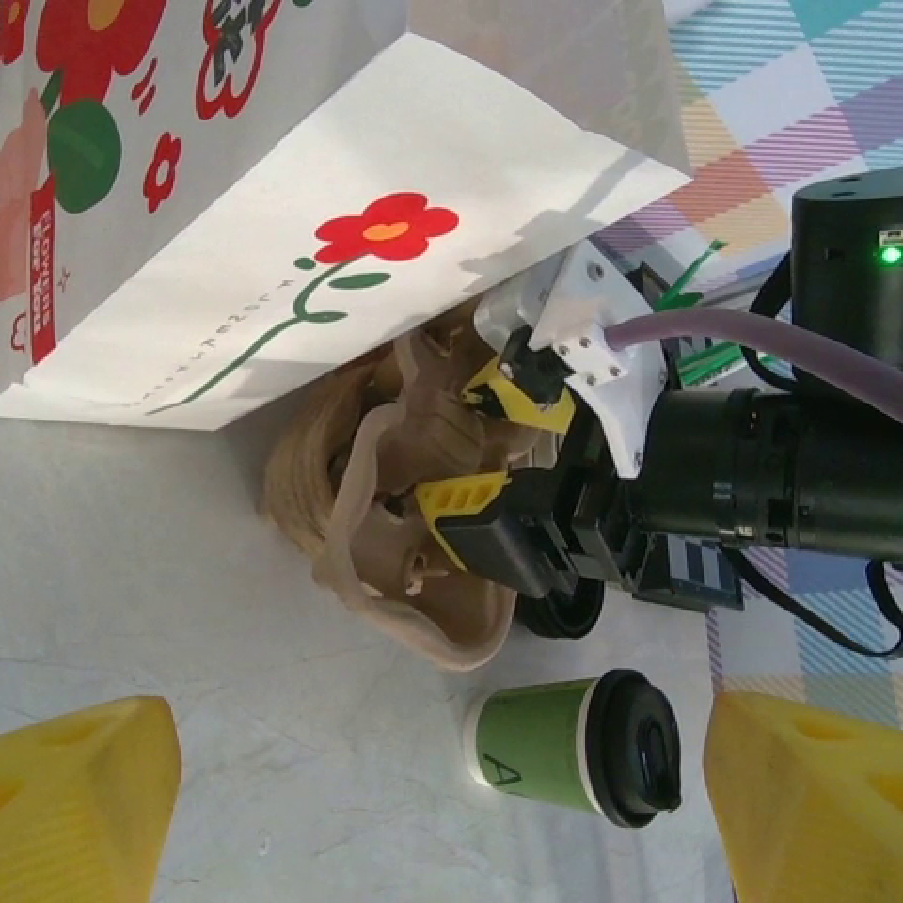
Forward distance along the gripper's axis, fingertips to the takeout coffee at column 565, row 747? 238 millimeters
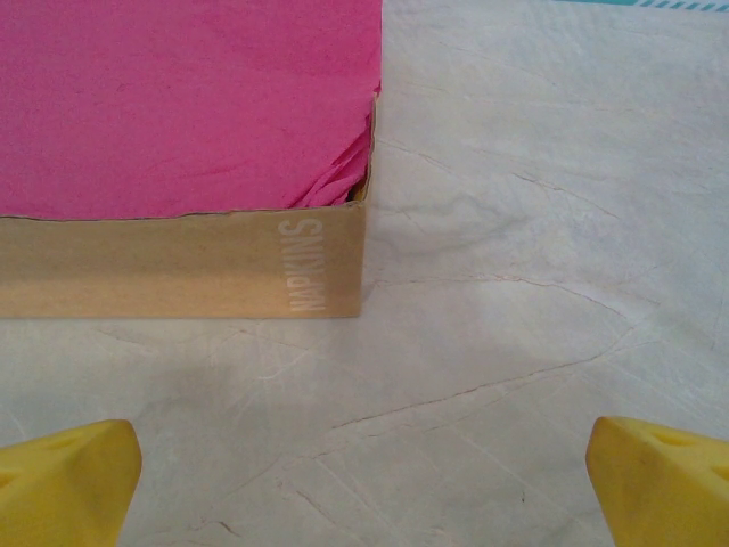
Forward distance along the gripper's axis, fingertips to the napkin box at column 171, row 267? 54 millimeters
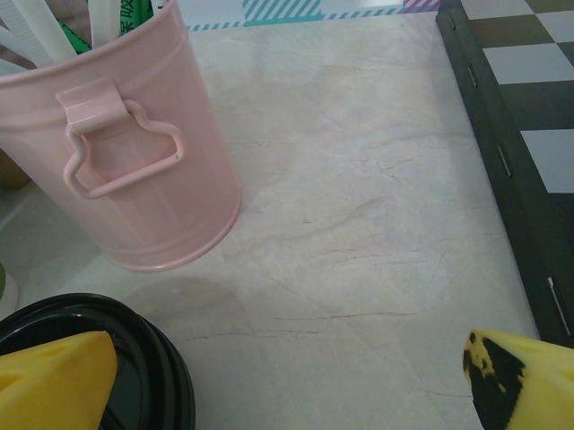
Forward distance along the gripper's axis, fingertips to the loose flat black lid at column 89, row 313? 32 millimeters
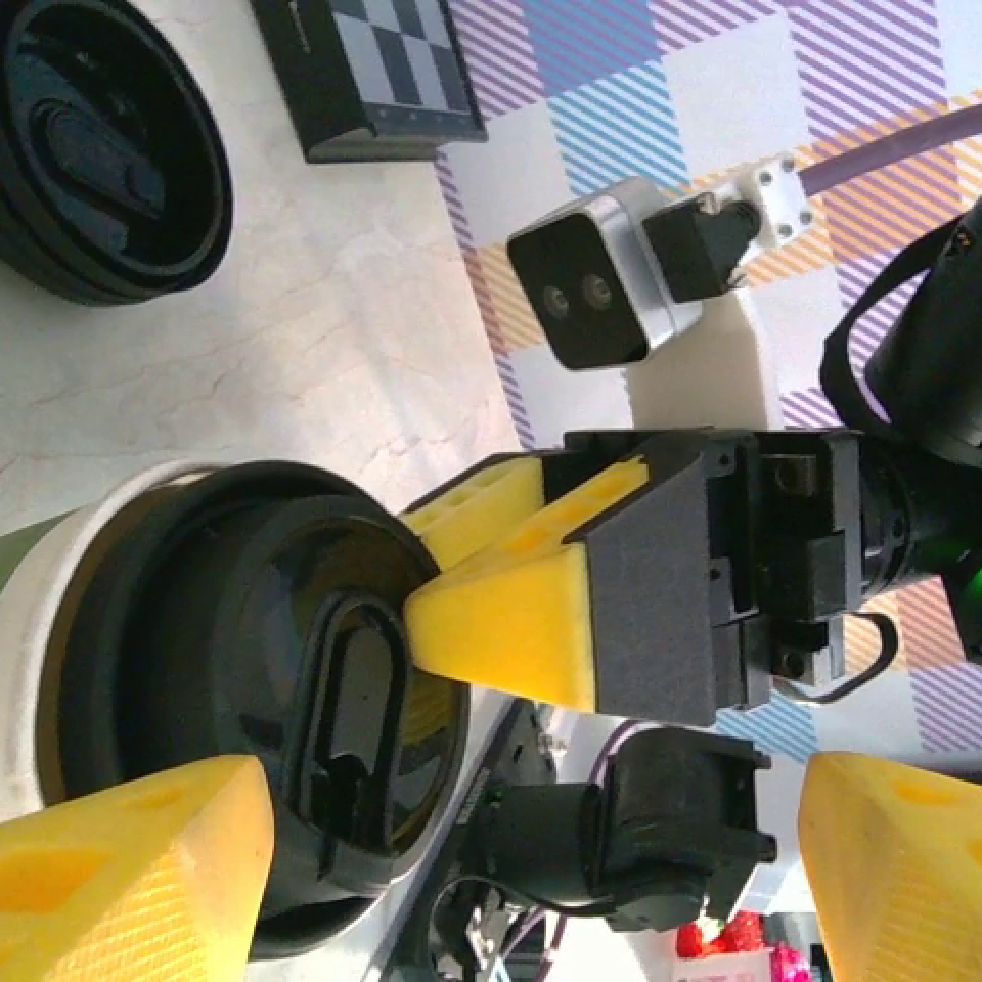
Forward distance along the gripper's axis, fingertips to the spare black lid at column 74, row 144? 195 millimeters
